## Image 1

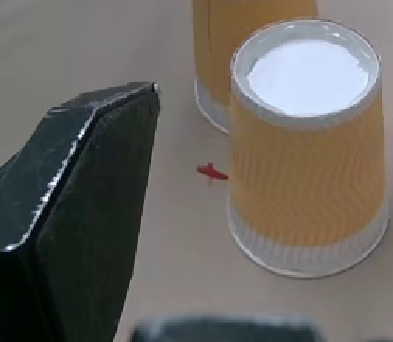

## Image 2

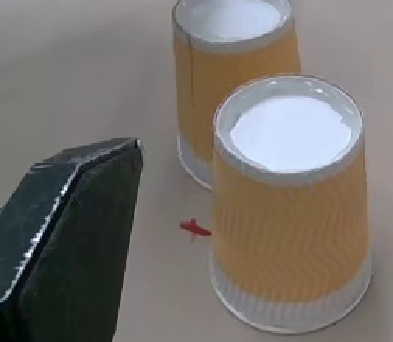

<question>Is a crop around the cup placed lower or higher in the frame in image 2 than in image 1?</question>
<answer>Lower</answer>
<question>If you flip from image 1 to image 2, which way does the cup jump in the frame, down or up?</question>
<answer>Down</answer>
